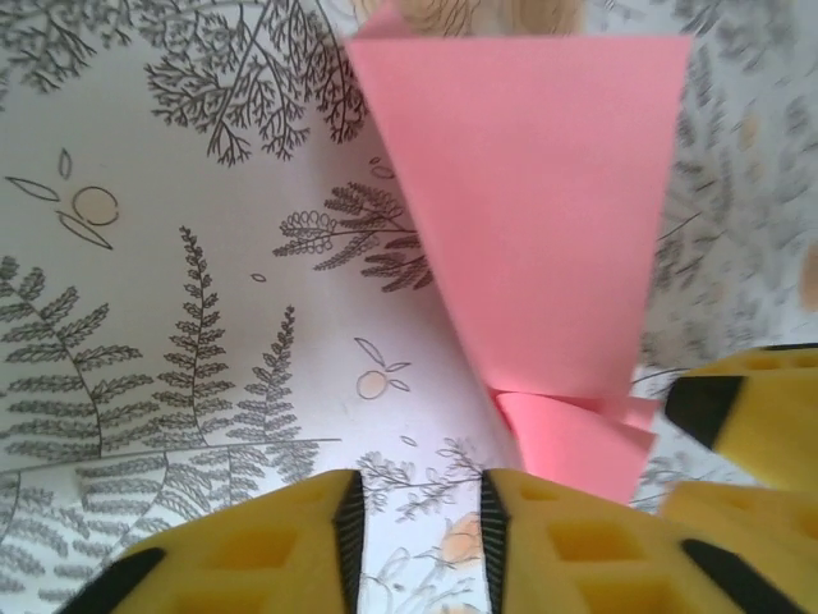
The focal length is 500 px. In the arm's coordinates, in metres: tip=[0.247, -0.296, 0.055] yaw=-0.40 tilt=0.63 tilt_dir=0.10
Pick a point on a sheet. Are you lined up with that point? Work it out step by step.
Sheet: at (194, 160)
Going straight down, the gripper lands at: (336, 421)
Gap right in the picture ≈ -0.029 m
Gap up in the picture ≈ 0.063 m
Picture right, in the arm's axes = (cos(yaw), sin(yaw)) = (cos(-0.40), sin(-0.40)) = (0.921, -0.389)
Picture up, in the arm's axes = (-sin(yaw), cos(yaw)) = (0.389, 0.921)
Move = gap right * picture right + gap up * picture up = -0.029 * (0.921, -0.389) + 0.063 * (0.389, 0.921) = (-0.002, 0.069) m
Target = tip + move = (0.247, -0.296) + (-0.002, 0.069) = (0.245, -0.227) m
Length of the move = sqrt((-0.002)^2 + 0.069^2) = 0.069 m
Lined up (within 0.02 m)? 0.069 >= 0.02, so no
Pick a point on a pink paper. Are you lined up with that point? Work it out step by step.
Pink paper: at (571, 447)
Going straight down, the gripper lands at: (336, 421)
Gap right in the picture ≈ 0.073 m
Gap up in the picture ≈ -0.020 m
Picture right, in the arm's axes = (cos(yaw), sin(yaw)) = (cos(-0.40), sin(-0.40)) = (0.921, -0.389)
Picture up, in the arm's axes = (-sin(yaw), cos(yaw)) = (0.389, 0.921)
Move = gap right * picture right + gap up * picture up = 0.073 * (0.921, -0.389) + (-0.020) * (0.389, 0.921) = (0.059, -0.047) m
Target = tip + move = (0.247, -0.296) + (0.059, -0.047) = (0.306, -0.343) m
Length of the move = sqrt(0.059^2 + (-0.047)^2) = 0.075 m
Lined up (within 0.02 m)? 0.075 >= 0.02, so no
